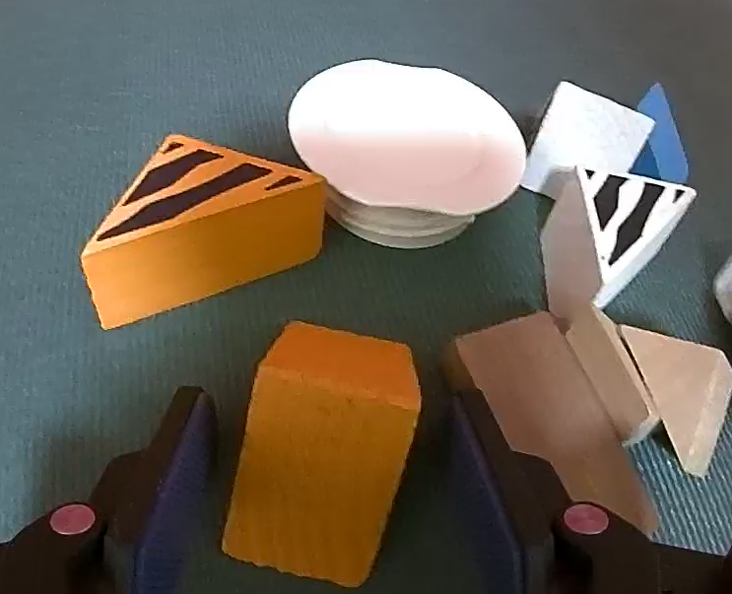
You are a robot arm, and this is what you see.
Input: Find the depth of the spot at (167, 345). [inches] Number only.
Output: 5.4
Input: Depth reading at the spot at (564, 336), in inches? Number only.
Output: 5.4
Input: Under 12 inches from the camera, the spot at (433, 331)? (Y/N)
Output: Y
Input: Which one is less deep in the scene, the spot at (111, 512) or the spot at (558, 339)?
Output: spot at (111, 512)
Input: I want to know how far the spot at (85, 554) is from the camera. [inches] Number only.
Output: 2.7
Input: Give me the depth of the spot at (317, 11). [inches] Number only.
Output: 9.4
